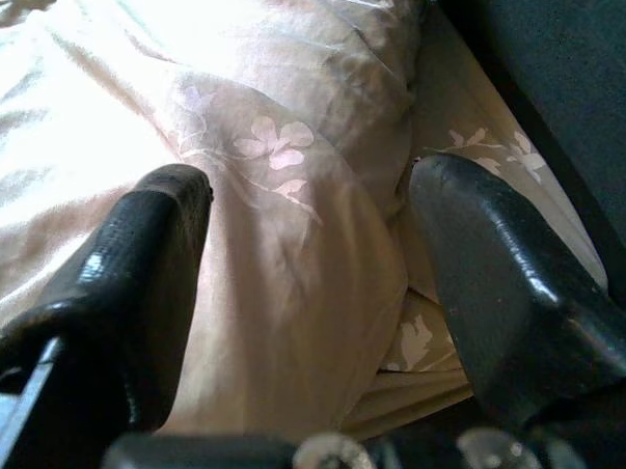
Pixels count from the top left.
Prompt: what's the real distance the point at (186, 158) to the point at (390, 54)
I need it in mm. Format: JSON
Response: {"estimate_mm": 175}

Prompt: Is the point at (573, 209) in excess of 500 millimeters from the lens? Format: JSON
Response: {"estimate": false}

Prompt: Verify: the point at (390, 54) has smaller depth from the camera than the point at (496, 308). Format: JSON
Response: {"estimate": false}

